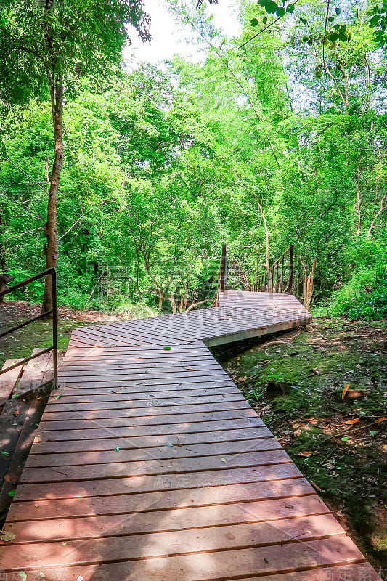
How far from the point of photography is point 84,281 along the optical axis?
12211mm

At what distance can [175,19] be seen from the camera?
16.6m

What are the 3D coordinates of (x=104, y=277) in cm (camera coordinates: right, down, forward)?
(-319, -46, 1277)

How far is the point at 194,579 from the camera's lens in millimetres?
1271

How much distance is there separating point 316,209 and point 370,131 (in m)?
2.61

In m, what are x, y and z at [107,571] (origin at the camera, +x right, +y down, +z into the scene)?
(-0.32, 1.03, 1.29)

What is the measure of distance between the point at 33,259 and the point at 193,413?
9398 millimetres

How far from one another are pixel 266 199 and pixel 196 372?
11.2m

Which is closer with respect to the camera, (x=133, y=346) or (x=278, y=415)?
(x=278, y=415)

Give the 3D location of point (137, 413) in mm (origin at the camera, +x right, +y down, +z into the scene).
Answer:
(-405, 891, 2566)

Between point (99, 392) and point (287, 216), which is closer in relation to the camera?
point (99, 392)

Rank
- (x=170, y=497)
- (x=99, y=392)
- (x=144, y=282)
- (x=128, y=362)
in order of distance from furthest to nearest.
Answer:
1. (x=144, y=282)
2. (x=128, y=362)
3. (x=99, y=392)
4. (x=170, y=497)

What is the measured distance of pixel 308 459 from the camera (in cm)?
262

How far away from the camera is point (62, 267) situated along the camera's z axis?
36.6ft

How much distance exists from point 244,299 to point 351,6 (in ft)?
34.5

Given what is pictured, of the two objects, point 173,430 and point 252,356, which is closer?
point 173,430

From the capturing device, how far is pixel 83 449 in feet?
6.84

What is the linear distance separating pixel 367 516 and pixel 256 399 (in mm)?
1788

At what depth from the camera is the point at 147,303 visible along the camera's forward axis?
1404 cm

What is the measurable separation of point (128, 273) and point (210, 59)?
12226 millimetres

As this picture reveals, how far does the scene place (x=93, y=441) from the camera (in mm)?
2188

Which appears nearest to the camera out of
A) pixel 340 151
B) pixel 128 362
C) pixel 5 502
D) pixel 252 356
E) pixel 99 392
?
pixel 5 502

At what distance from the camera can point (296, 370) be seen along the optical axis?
4.11m
